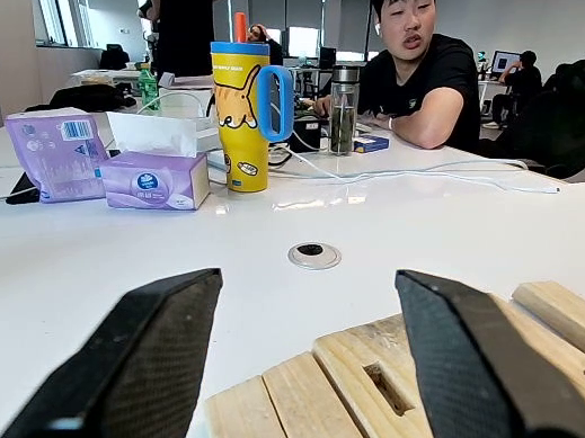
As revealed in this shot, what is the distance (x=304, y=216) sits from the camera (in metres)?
0.47

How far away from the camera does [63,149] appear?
1.540ft

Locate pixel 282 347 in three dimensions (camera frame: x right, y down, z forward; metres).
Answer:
(-0.007, 0.094, 0.241)

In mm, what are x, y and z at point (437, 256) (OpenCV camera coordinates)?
(163, 42, 373)

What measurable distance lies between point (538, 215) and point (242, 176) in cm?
44.7

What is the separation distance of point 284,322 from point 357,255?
5.48 inches

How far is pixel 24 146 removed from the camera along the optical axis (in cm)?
45.0

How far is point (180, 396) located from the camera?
7.1 cm

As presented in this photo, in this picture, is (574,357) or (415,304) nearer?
(415,304)

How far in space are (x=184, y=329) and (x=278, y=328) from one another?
0.640ft

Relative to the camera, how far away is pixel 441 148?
915 millimetres

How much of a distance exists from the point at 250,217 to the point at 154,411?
0.41 metres

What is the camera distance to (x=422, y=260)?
14.33 inches

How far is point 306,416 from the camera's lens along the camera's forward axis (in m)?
0.17

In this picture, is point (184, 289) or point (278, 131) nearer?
point (184, 289)

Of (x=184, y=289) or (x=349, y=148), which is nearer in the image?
(x=184, y=289)

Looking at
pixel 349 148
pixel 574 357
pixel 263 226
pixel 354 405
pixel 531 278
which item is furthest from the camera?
pixel 349 148

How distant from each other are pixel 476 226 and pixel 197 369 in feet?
1.50

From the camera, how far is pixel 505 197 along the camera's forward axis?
1.841ft

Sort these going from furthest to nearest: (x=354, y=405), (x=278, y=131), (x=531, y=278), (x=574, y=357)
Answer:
1. (x=278, y=131)
2. (x=531, y=278)
3. (x=574, y=357)
4. (x=354, y=405)

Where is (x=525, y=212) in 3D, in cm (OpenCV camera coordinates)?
(34.8, -1.0, 50.2)

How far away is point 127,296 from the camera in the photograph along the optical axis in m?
0.07

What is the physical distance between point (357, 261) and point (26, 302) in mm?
300
